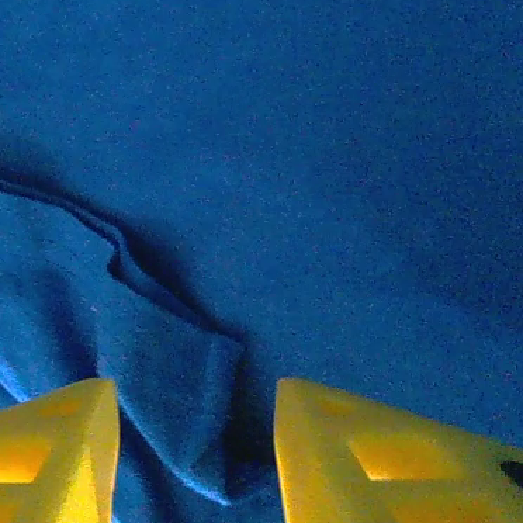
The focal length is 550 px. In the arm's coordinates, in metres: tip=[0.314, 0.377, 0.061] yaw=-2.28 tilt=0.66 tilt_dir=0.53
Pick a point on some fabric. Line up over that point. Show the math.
Fabric: at (228, 125)
Going straight down, the gripper lands at: (306, 313)
Offset right in the image ≈ -0.020 m
Offset up in the image ≈ 0.042 m
Image right, in the arm's axes = (cos(yaw), sin(yaw)) = (cos(-2.28), sin(-2.28)) = (-0.651, -0.759)
Image up, in the arm's axes = (-sin(yaw), cos(yaw)) = (0.759, -0.651)
Move = offset right * image right + offset up * image up = -0.020 * (-0.651, -0.759) + 0.042 * (0.759, -0.651) = (0.045, -0.012) m
Target = tip + move = (0.314, 0.377) + (0.045, -0.012) = (0.359, 0.365) m
Distance to move = sqrt(0.045^2 + (-0.012)^2) = 0.047 m
Lined up to begin with (within 0.02 m)? 0.047 >= 0.02, so no
